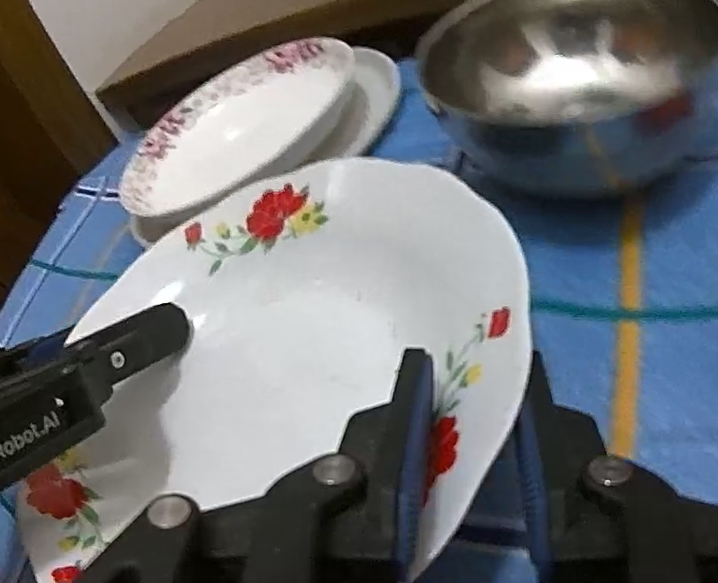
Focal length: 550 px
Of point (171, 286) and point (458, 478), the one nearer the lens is point (458, 478).
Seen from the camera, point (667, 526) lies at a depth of 6.0 cm.
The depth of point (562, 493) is 7.4 cm.
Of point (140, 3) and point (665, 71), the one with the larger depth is point (140, 3).
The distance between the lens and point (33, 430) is 11.4 cm.
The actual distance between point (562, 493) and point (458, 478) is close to 2.7 cm.
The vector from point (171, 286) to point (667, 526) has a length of 19.2 cm.
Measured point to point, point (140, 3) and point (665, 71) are 61.0 cm apart.
